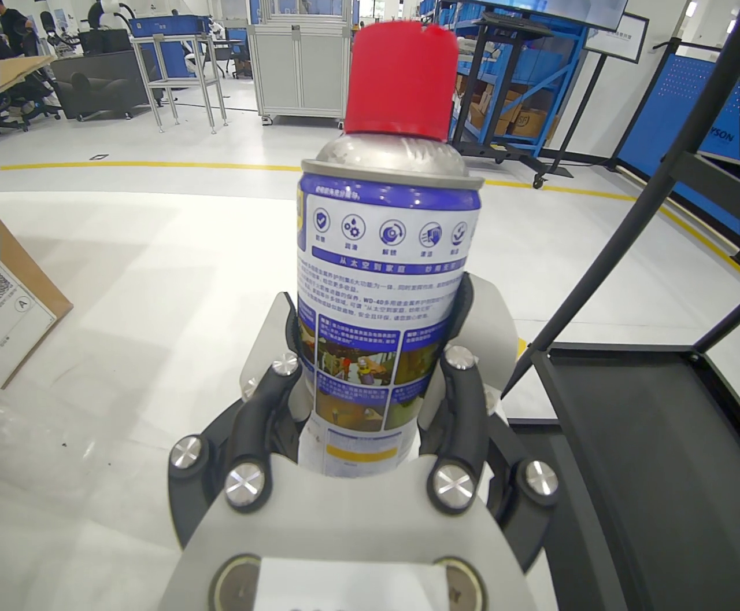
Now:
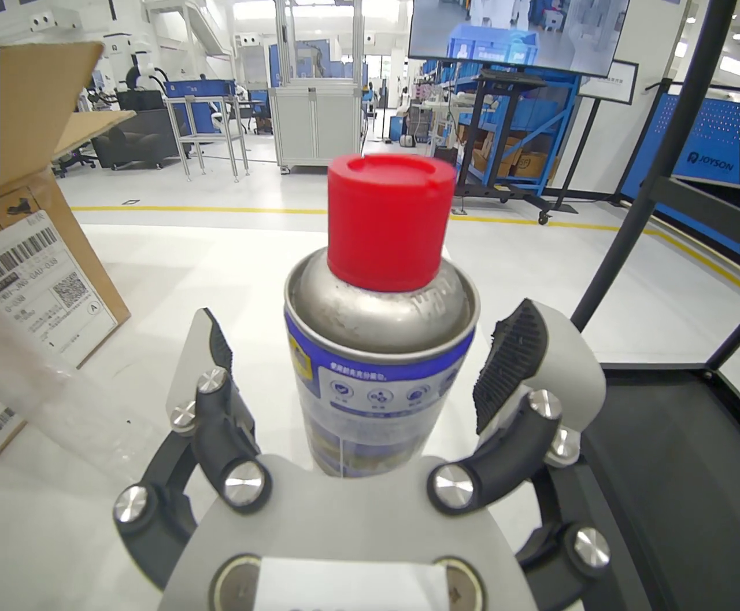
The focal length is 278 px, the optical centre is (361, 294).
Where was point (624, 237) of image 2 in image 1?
[638, 214]
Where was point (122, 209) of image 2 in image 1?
[91, 165]
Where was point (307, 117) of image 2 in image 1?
[289, 60]
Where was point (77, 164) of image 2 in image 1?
[41, 116]
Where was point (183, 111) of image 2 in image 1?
[152, 52]
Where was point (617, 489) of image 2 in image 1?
[598, 476]
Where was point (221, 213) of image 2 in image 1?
[197, 169]
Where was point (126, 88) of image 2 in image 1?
[88, 27]
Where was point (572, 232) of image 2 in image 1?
[565, 198]
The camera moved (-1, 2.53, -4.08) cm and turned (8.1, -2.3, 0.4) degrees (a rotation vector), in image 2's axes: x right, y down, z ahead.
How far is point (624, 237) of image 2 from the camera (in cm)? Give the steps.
In image 1: (638, 214)
Lens distortion: too large to triangulate
Estimated depth ~ 34.0 cm
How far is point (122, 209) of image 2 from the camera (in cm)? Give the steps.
In image 1: (91, 165)
Lens distortion: too large to triangulate
Estimated depth ~ 222.4 cm
